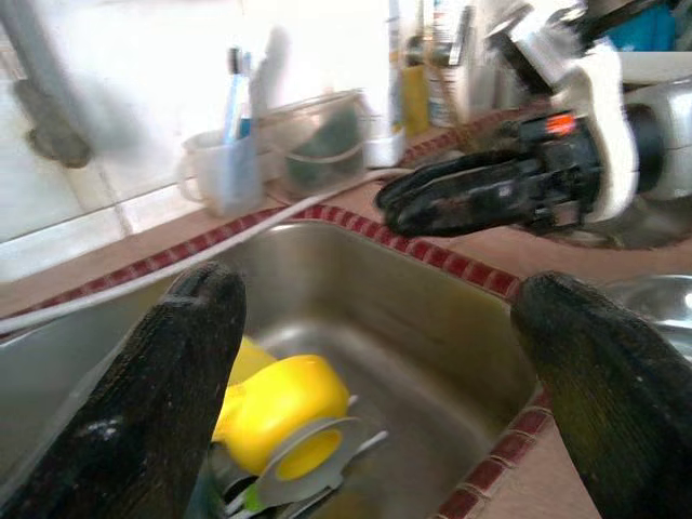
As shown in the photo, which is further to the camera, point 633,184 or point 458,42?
point 458,42

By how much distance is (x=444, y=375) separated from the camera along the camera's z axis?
0.400 meters

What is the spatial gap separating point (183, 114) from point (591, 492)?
47.0 centimetres

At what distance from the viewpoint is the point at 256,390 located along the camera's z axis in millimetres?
327

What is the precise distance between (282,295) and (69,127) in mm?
252

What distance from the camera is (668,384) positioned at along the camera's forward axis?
6.2cm

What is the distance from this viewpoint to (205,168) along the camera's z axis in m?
0.430

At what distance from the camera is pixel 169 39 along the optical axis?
1.374 ft

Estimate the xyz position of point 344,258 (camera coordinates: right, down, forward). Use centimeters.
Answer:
(-0.6, 0.4, 44.9)

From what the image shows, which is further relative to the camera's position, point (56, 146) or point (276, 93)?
point (276, 93)

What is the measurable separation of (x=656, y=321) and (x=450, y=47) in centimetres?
46.8

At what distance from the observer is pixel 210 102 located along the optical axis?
1.520 feet

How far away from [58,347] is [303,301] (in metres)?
0.233

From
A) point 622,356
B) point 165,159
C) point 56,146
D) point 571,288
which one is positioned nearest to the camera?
point 622,356

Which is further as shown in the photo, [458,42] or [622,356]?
[458,42]

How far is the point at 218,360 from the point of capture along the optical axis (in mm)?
84

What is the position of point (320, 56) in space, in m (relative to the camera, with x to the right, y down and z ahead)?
(-0.036, -0.242, 0.531)

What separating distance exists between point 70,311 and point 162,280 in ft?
0.244

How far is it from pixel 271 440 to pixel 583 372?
0.939 feet

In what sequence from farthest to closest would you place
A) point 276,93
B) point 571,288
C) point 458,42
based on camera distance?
point 458,42 > point 276,93 > point 571,288

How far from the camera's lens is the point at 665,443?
0.059m

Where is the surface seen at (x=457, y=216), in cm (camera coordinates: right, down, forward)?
(5.2, -1.9, 21.3)

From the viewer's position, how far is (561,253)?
0.342 metres
